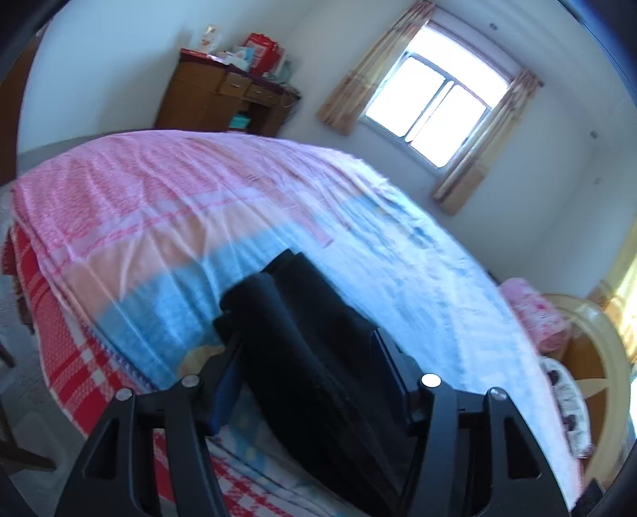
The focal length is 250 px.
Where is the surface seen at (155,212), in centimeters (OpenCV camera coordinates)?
(-11.9, -4.5, 15.5)

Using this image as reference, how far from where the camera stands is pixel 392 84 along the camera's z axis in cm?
173.3

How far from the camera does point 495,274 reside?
197.1 cm

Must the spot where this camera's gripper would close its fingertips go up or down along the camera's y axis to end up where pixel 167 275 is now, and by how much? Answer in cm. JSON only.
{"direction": "up", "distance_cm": 3.2}

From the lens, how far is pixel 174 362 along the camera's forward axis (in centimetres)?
10.0

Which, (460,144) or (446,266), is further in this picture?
(460,144)

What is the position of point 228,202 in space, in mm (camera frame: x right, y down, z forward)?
(-81, -68, 222)

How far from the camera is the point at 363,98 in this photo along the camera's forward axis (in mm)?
1769

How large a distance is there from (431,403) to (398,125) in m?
2.457

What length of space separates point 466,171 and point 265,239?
2.197 meters

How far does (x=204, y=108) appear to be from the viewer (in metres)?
1.192

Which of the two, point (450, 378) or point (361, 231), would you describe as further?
point (361, 231)

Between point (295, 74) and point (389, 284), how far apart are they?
99.05 inches

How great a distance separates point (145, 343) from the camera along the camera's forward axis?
96mm

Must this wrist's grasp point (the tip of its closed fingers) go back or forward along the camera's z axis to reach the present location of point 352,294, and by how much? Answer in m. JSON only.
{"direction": "forward", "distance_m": 0.119}

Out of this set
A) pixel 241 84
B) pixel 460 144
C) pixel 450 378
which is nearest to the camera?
pixel 450 378

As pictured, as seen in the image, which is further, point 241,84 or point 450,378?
point 241,84

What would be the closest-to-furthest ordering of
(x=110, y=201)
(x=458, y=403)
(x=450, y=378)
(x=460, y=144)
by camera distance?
(x=458, y=403)
(x=110, y=201)
(x=450, y=378)
(x=460, y=144)

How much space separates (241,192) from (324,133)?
2.203 metres

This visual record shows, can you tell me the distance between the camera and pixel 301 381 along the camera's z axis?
110 mm

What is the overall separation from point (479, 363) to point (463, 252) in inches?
43.20

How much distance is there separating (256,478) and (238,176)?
29.6 cm

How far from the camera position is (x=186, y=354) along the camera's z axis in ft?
0.351

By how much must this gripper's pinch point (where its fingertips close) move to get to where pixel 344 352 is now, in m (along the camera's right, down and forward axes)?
(0.021, 0.017, 0.017)

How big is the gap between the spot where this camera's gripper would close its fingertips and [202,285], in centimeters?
7.4

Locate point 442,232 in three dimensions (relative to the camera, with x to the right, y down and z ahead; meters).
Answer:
(0.749, -0.229, 1.244)

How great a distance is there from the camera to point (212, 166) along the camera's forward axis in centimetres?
25.7
